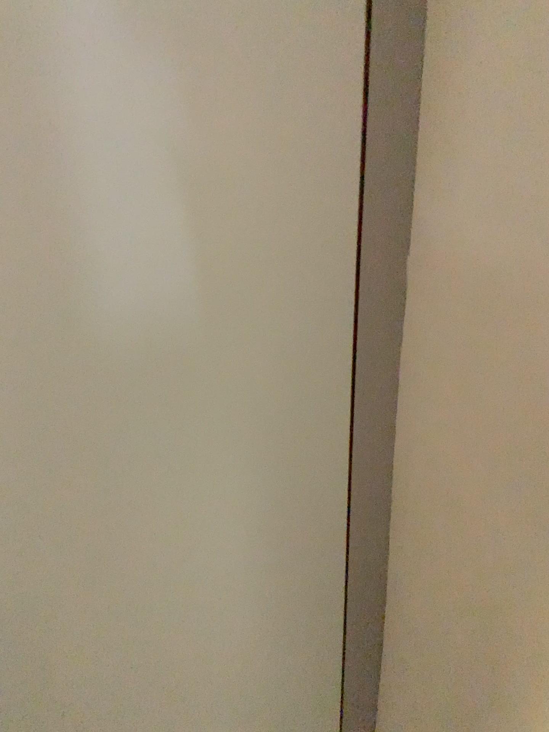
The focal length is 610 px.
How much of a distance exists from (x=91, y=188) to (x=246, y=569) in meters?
0.43

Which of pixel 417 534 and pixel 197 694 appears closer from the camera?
pixel 417 534

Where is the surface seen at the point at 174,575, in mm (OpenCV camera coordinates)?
(-105, 229, 643)

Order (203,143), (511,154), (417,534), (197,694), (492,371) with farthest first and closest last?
(197,694) > (417,534) > (203,143) > (492,371) > (511,154)

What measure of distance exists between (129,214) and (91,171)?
0.14ft

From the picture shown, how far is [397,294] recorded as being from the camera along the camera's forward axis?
0.57 metres

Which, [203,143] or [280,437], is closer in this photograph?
[203,143]

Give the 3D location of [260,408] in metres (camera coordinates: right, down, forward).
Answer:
(-0.01, 0.05, 0.58)

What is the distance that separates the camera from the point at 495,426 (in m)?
0.43

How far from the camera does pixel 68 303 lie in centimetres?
50

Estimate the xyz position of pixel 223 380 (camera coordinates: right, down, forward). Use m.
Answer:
(-0.05, 0.02, 0.56)

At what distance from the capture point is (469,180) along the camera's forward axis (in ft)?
1.42

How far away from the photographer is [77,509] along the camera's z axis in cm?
58

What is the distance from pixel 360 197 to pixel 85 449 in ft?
1.09

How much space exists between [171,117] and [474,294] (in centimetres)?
26

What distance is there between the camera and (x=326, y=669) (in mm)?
767

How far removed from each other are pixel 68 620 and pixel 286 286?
0.42 metres

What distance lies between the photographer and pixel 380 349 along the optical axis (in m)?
0.59

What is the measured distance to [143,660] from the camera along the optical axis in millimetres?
680

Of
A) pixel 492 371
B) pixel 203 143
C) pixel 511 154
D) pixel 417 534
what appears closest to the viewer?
pixel 511 154

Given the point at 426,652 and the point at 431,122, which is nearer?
the point at 431,122

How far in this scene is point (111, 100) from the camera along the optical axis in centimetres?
45

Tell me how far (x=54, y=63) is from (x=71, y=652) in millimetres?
571
